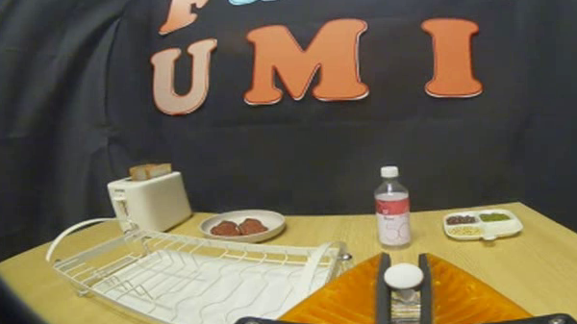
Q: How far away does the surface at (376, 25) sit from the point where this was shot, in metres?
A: About 0.712 m from the camera.
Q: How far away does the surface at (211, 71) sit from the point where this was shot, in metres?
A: About 0.852 m from the camera.
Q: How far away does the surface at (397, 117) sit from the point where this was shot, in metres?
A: About 0.721 m from the camera.
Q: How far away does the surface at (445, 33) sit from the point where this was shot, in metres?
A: About 0.665 m from the camera.
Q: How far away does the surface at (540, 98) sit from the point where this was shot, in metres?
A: About 0.613 m from the camera.
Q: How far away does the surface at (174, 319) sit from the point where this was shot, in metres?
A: About 0.341 m from the camera.
